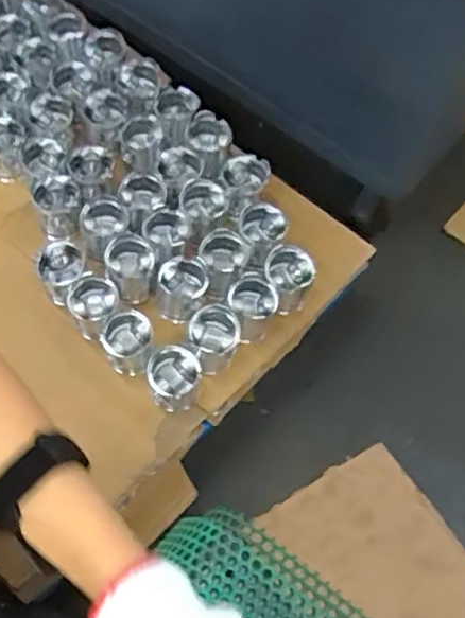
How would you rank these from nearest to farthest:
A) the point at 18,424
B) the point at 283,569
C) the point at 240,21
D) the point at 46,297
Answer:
the point at 18,424, the point at 283,569, the point at 46,297, the point at 240,21

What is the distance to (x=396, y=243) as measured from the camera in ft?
5.720

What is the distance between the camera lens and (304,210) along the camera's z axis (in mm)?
1374

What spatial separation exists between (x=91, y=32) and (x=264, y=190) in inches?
19.97

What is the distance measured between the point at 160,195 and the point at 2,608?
867 mm

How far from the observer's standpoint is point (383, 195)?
1.524 metres

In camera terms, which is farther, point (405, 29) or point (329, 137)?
point (329, 137)

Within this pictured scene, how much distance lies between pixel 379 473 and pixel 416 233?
65.3 centimetres

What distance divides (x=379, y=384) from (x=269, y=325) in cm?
66.3

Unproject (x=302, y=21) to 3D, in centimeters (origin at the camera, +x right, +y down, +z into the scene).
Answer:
(12.4, -55.4, 147.5)

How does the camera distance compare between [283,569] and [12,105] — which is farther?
[12,105]

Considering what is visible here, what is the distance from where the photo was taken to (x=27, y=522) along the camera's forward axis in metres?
0.313

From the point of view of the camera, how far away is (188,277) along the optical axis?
1213mm

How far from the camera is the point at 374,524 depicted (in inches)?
52.70

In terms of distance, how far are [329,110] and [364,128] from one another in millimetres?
89

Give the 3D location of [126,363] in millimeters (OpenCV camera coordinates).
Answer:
(-199, 105, 1157)

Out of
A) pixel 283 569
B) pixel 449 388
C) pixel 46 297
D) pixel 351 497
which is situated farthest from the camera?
pixel 449 388

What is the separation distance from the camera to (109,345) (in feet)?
3.680

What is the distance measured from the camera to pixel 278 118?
1.609 m

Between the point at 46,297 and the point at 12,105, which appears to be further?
the point at 12,105

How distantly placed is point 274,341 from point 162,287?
241 millimetres

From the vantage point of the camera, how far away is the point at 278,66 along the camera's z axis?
5.095 ft

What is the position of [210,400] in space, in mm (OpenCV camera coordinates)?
(-44, 182, 1208)
